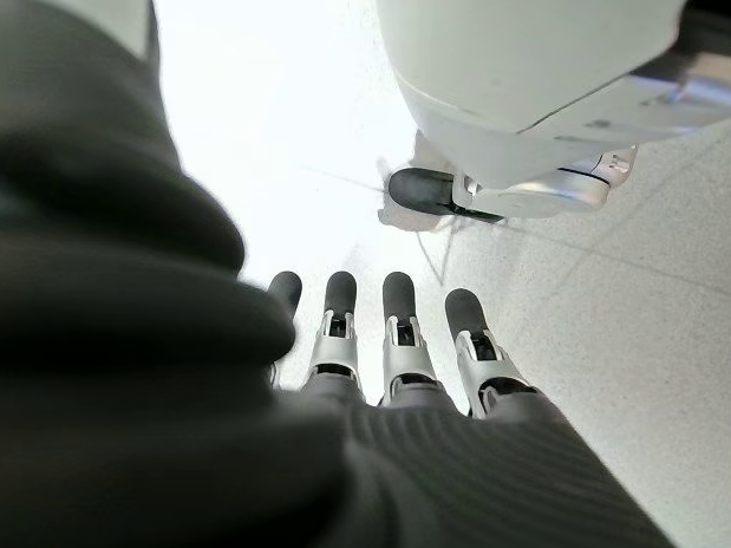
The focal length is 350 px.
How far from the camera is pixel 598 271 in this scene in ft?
1.900

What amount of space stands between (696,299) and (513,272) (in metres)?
0.273

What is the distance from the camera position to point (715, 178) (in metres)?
0.561

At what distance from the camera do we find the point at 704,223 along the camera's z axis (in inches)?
22.26

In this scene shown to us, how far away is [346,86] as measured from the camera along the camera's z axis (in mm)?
583

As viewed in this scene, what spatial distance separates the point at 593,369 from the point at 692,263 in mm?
214

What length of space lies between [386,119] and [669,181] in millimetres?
433

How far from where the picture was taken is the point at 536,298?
0.590 m

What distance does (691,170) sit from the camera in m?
0.560

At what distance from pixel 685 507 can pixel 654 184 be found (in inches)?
21.45

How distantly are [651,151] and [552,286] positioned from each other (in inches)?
9.45

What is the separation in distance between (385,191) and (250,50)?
331 mm

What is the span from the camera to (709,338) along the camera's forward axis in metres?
0.582

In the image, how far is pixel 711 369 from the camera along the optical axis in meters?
0.587

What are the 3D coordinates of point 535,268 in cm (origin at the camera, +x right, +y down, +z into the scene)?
(26.9, -0.8, 58.5)

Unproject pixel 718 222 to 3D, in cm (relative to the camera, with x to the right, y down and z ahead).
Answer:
(53.0, -7.7, 56.5)

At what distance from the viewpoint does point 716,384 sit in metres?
0.590

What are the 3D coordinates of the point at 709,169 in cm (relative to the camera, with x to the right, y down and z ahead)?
(51.1, -15.6, 55.9)
